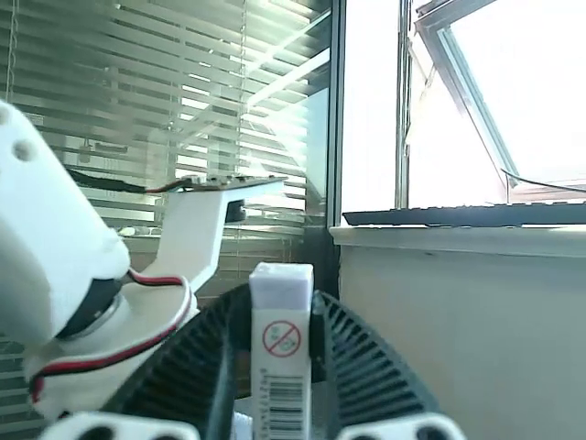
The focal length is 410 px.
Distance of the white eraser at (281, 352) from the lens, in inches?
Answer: 4.6 in
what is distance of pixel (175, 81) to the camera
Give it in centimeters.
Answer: 63.2 cm
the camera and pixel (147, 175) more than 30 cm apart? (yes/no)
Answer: yes
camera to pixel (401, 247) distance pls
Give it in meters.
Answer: 0.571 m
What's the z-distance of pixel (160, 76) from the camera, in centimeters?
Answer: 62.2 cm
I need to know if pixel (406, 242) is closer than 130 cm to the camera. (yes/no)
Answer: yes
